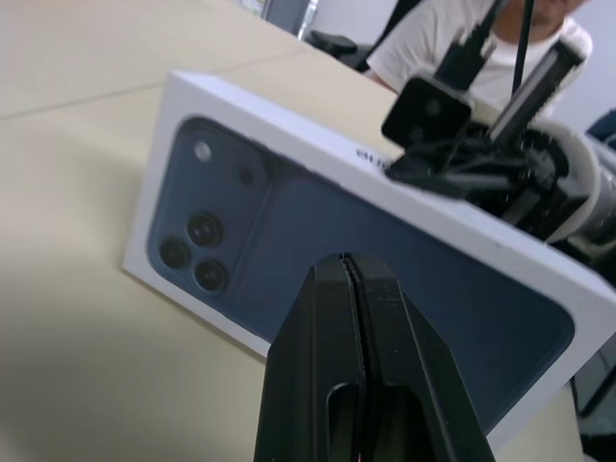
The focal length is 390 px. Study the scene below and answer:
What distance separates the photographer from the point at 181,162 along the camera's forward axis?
14.8 centimetres

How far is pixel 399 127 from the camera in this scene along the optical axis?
211 millimetres

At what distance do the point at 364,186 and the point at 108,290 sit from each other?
12.1cm

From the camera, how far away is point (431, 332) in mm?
68

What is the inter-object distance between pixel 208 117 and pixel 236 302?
0.08 meters

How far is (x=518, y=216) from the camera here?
0.17 metres

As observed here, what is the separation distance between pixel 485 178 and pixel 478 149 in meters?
0.02

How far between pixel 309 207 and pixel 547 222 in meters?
0.10

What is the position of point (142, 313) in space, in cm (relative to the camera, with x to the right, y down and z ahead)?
(-7.1, 3.6, 16.7)

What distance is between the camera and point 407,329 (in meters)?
0.07

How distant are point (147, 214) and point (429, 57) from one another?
921mm

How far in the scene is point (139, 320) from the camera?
164 millimetres

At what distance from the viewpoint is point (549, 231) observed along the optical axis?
0.16 metres

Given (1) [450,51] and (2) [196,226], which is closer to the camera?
(2) [196,226]

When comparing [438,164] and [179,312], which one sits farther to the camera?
[179,312]

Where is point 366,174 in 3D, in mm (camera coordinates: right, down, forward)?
(19, -18, 128)

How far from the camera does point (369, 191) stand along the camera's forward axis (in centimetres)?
12.9

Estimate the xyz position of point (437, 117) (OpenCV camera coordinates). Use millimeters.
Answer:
(67, -59, 201)

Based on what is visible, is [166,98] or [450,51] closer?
[166,98]

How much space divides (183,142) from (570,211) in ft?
0.52

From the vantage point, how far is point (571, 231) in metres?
0.18
